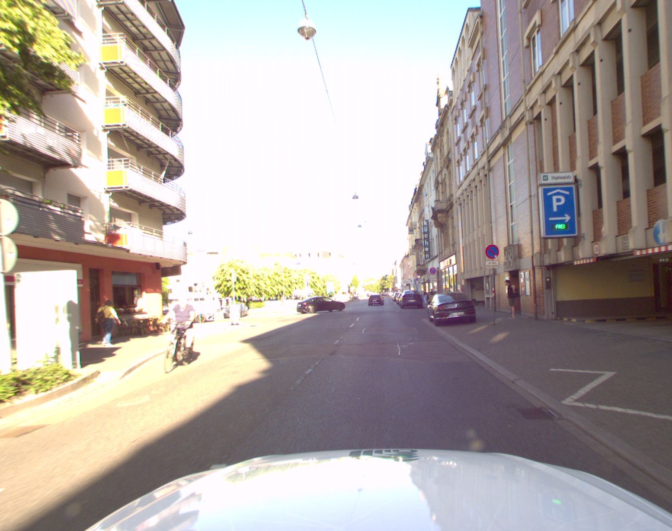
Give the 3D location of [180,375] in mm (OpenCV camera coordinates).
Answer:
(-3370, 2418, 9517)

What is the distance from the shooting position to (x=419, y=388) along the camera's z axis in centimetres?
668

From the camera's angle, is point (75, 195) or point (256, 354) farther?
point (75, 195)

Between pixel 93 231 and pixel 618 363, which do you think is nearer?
pixel 618 363

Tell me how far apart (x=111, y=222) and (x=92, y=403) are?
15.9 meters

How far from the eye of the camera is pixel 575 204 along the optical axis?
12.3 m

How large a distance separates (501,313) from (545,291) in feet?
16.6

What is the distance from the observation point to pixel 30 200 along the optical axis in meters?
14.6

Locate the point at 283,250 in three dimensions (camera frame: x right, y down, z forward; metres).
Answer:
(-9.35, -2.59, 79.29)

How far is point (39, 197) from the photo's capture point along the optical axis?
15020 mm

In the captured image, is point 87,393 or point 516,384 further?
point 87,393

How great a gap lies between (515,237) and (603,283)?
15.8 ft

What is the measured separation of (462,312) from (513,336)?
506 cm

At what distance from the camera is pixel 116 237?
782 inches

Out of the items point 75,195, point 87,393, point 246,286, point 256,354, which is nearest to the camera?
point 87,393

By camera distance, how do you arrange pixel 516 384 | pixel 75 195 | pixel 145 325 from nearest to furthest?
1. pixel 516 384
2. pixel 75 195
3. pixel 145 325

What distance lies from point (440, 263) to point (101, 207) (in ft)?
107

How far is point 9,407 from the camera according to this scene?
22.6ft

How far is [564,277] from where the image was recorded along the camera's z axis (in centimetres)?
1606

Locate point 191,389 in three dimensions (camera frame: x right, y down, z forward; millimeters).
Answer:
(-2526, 2195, 7652)

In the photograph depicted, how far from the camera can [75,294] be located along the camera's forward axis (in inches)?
433

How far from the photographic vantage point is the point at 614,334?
10304 mm

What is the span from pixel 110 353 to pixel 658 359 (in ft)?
49.8
